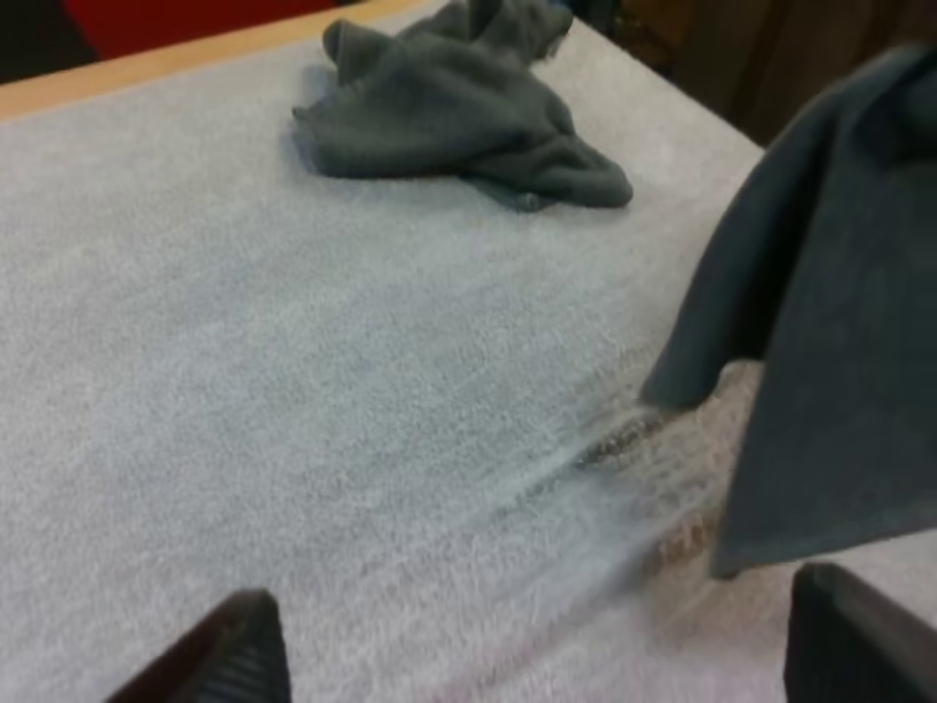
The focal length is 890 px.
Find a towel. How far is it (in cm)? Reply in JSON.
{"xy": [814, 279], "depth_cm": 32.1}
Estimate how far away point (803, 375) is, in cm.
33.8
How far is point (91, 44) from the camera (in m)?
0.95
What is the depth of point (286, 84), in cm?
68.5
